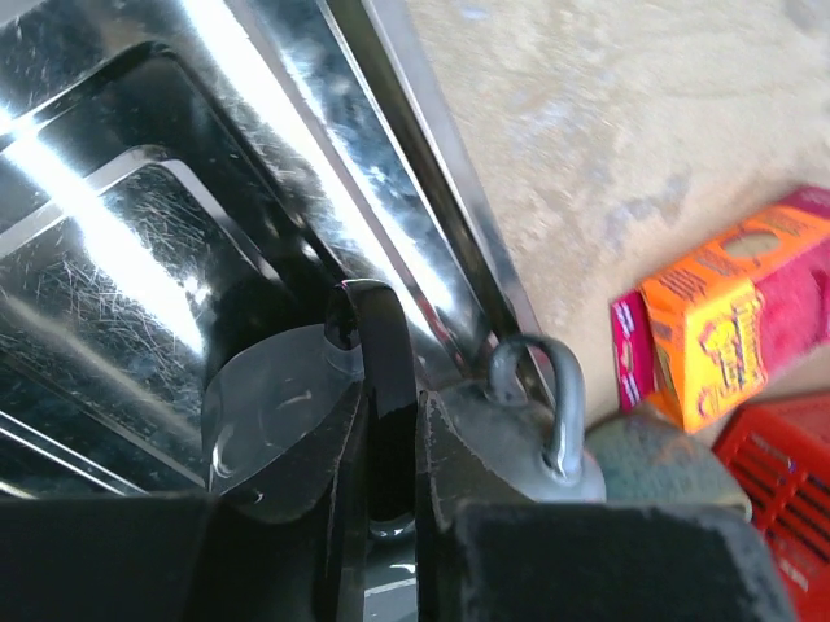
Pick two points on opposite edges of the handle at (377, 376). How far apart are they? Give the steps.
Actual span ~ 6.6 cm
Edges: (354, 280), (411, 514)
Apparent span = sqrt((411 - 354)**2 + (514 - 280)**2) = 241 px
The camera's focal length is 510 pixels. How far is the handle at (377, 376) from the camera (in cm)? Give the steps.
Depth = focal length * actual span / apparent span = 510 * 6.6 / 241 = 14.0 cm
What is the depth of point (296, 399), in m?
0.156
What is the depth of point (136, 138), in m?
0.153
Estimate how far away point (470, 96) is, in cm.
19.2
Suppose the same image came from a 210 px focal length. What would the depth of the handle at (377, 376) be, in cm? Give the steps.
Depth = focal length * actual span / apparent span = 210 * 6.6 / 241 = 5.8 cm
